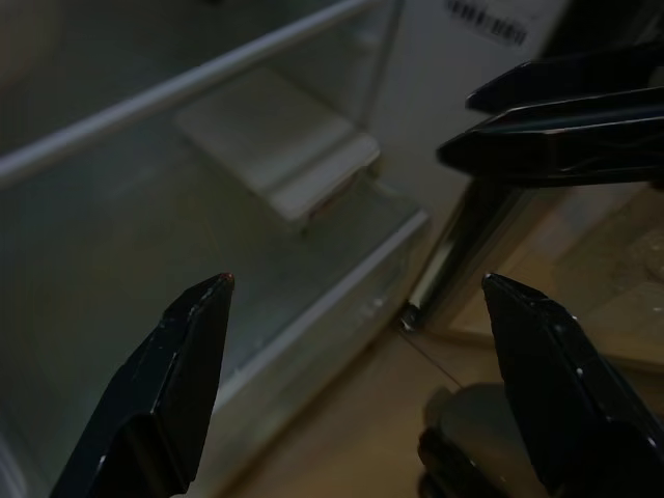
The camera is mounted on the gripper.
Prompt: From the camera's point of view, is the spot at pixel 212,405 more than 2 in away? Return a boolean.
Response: true

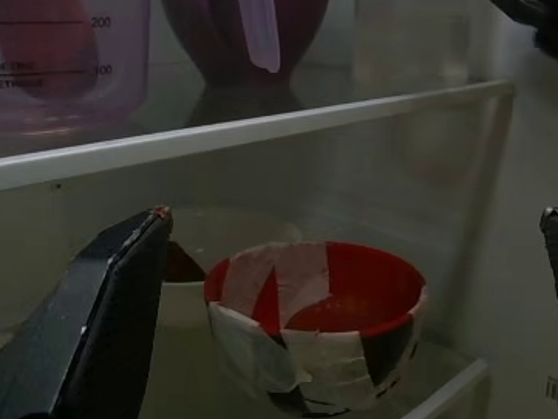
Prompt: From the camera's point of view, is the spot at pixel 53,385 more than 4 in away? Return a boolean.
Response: false

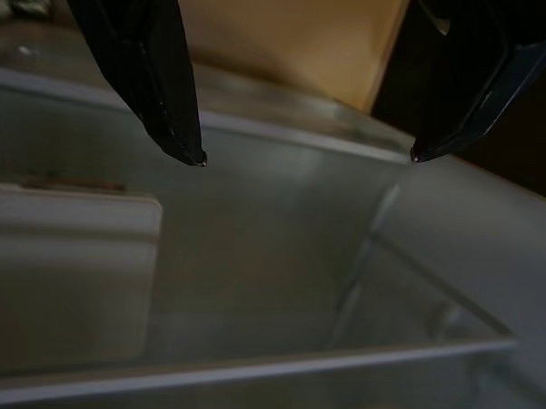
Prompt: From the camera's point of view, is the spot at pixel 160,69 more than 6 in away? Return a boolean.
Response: false

